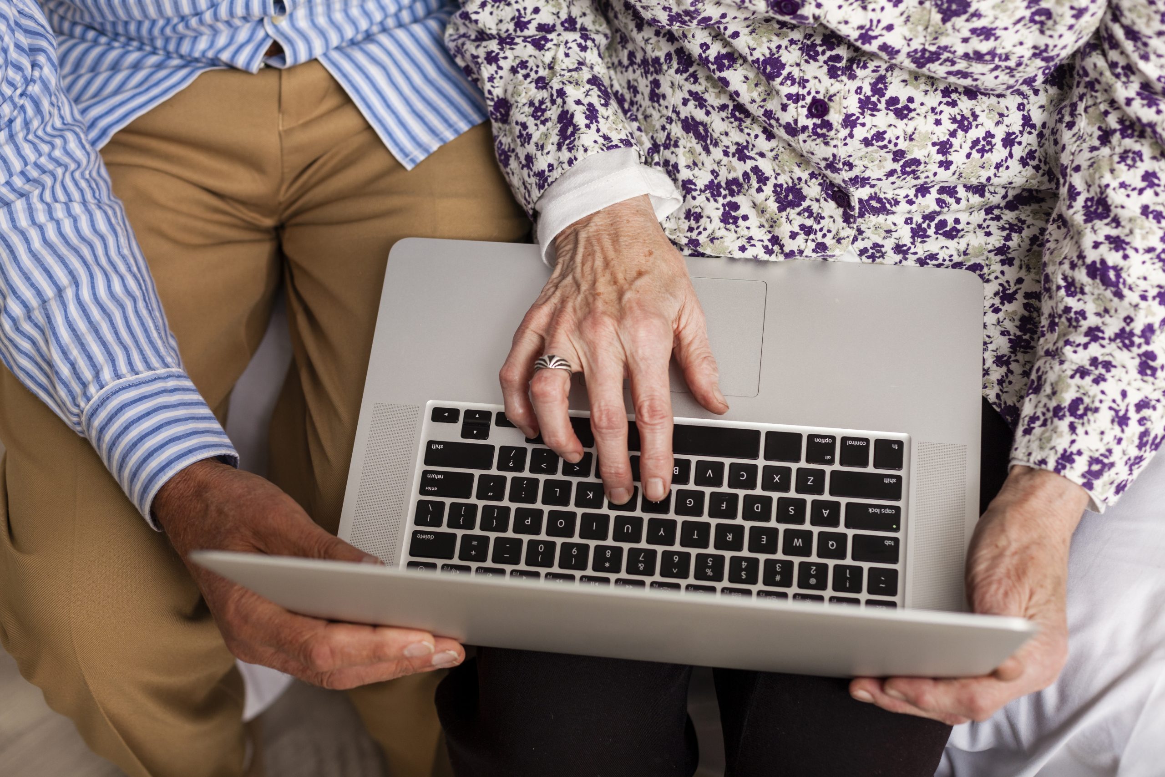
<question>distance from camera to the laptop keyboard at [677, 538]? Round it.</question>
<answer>Estimated at 26 inches.</answer>
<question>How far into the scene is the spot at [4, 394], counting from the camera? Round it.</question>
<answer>About 31 inches from the camera.</answer>
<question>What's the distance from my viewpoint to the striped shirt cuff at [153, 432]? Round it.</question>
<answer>That's 28 inches.</answer>
